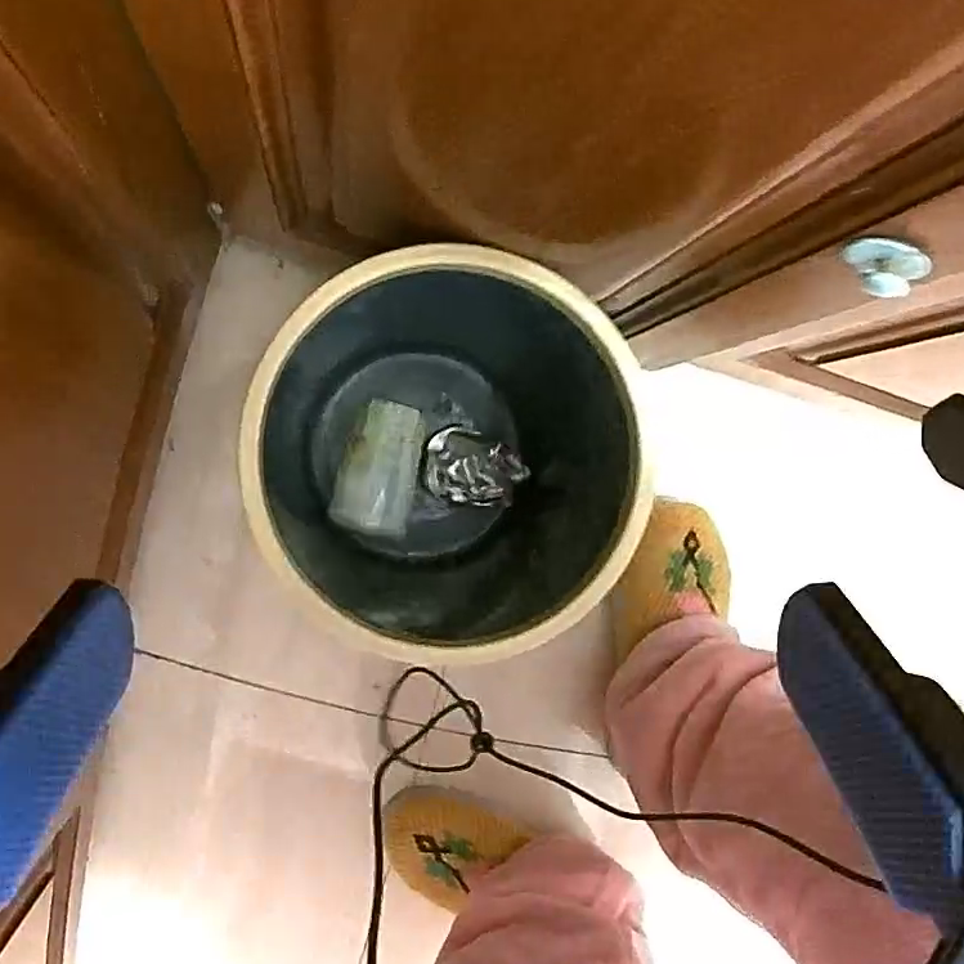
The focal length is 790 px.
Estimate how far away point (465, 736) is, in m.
0.64
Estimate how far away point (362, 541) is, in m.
0.61
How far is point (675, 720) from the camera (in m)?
0.53
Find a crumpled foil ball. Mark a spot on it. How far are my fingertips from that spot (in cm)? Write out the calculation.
Where the fingertips would meet: at (442, 575), depth: about 13.1 cm
Crumpled foil ball: at (475, 467), depth: about 62.8 cm
Forward = object depth - fingertip depth = 62.8 - 13.1 = 49.7 cm
Right of the fingertips: about 2.6 cm
Down from the fingertips: about 4.4 cm
Straight-line distance = sqrt(forward^2 + right^2 + down^2) = sqrt(49.7^2 + 2.6^2 + 4.4^2) = 50.0 cm
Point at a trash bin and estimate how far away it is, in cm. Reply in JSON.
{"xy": [321, 590], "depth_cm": 44.0}
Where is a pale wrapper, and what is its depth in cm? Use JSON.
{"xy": [379, 467], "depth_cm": 60.8}
